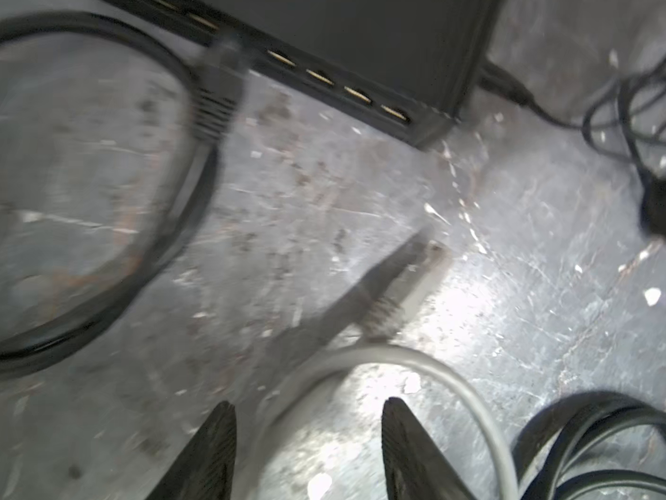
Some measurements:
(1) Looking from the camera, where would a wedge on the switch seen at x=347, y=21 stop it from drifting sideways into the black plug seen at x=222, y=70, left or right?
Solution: left
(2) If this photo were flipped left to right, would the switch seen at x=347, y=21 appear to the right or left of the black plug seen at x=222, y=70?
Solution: left
